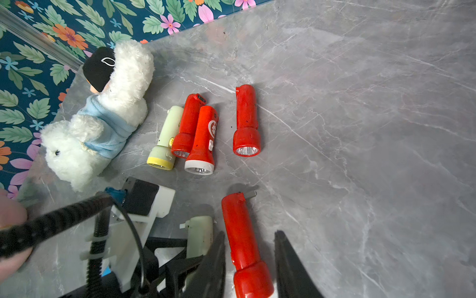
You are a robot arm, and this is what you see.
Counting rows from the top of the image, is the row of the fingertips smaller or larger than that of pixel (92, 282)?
The row number is smaller for the fingertips.
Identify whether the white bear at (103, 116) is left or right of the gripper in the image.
For the white bear at (103, 116), it's left.
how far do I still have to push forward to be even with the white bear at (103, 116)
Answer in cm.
Close to 24.6 centimetres.
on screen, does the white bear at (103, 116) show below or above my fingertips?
In the photo, the white bear at (103, 116) is above the fingertips.
